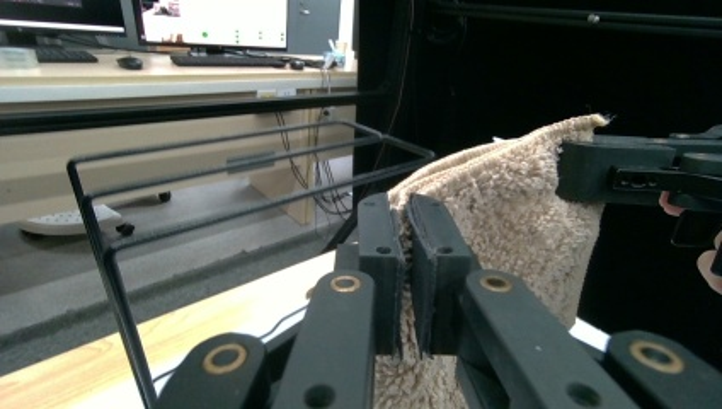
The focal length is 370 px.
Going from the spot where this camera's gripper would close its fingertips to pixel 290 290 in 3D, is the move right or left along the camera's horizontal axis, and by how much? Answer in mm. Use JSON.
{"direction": "left", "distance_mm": 113}

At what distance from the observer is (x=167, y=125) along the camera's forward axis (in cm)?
126.6

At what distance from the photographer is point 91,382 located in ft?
1.25

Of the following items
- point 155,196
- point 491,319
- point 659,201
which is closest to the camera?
point 491,319

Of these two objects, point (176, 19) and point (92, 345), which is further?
point (176, 19)

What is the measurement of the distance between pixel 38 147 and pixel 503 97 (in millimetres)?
1468

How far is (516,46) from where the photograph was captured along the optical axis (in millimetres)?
1201

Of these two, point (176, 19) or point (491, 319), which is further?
point (176, 19)

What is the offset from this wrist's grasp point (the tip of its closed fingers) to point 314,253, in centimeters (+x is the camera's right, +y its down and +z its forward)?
(-22.0, 20.6, 152.7)

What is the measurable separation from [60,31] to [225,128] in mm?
629

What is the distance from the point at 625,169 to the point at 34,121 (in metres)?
1.02

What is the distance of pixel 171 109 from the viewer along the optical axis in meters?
0.93

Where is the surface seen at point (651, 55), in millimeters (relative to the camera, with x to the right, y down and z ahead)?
(733, -378, 928)

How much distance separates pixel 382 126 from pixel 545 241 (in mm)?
1360

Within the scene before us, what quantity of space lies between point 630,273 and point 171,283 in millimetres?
1525

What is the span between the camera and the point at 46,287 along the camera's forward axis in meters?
1.29

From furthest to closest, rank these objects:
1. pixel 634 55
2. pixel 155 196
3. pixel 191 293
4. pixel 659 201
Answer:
1. pixel 155 196
2. pixel 191 293
3. pixel 634 55
4. pixel 659 201

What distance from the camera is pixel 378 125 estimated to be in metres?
1.48

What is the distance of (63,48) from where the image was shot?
1.33m

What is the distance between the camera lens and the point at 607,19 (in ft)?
3.05

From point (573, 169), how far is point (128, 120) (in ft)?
3.25

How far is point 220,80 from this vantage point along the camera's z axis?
50.68 inches

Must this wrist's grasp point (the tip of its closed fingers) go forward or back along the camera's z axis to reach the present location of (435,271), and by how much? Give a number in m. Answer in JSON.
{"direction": "back", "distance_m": 0.049}

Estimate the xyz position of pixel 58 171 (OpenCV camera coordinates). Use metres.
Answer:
(-0.923, -0.102, 1.117)

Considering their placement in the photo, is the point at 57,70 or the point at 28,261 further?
the point at 28,261

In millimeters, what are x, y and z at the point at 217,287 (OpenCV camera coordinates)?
(-545, 310, 1390)

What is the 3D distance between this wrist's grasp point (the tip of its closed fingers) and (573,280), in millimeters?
105
